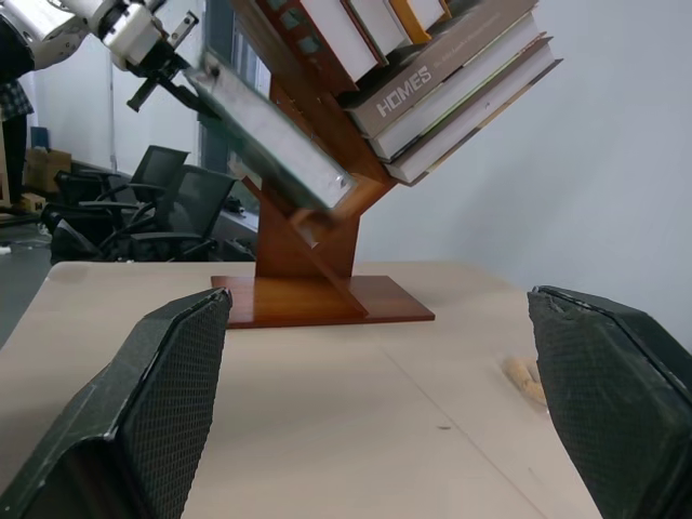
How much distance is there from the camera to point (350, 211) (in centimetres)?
51.7

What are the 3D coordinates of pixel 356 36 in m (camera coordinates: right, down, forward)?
(0.015, -0.207, 0.393)

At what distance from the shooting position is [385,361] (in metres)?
0.46

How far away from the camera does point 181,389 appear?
0.241ft

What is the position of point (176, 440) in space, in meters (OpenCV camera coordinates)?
(-0.027, 0.030, 0.071)

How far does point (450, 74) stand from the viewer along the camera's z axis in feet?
1.51

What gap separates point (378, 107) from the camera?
45.1 centimetres

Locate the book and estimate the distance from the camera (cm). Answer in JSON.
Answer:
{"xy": [271, 141], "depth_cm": 34.5}

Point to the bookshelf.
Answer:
(314,287)

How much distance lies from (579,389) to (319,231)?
472 mm

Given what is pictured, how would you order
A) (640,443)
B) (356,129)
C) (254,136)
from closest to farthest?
(640,443), (254,136), (356,129)

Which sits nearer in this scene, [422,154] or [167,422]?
[167,422]

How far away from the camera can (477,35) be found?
1.473 ft

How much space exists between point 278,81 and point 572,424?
0.57 m

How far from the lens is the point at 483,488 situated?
0.30 metres

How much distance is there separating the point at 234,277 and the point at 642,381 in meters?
0.61

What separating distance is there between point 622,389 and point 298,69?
0.47 metres

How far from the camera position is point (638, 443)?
0.207 feet

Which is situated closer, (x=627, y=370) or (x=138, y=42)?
(x=627, y=370)
